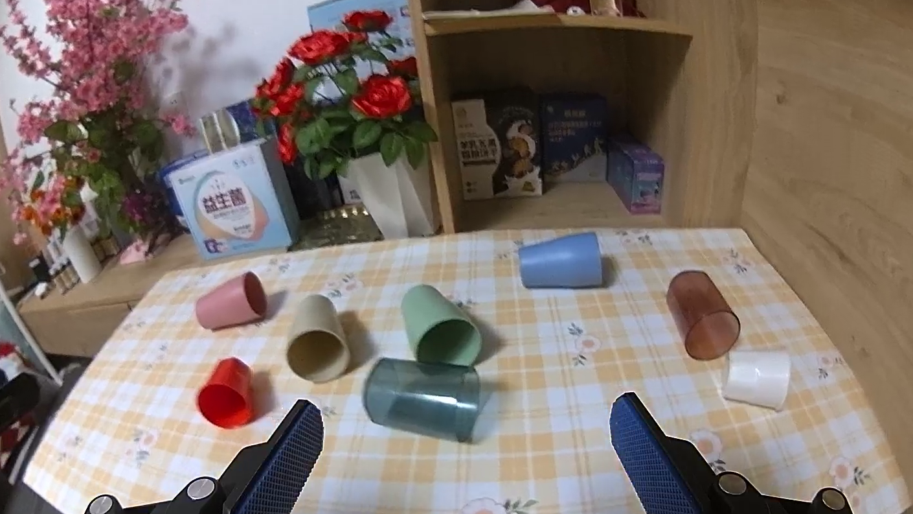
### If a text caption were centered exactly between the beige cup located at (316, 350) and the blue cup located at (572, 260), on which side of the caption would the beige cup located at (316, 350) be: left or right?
left

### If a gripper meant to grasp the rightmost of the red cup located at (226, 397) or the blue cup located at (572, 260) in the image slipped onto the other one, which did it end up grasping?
the red cup

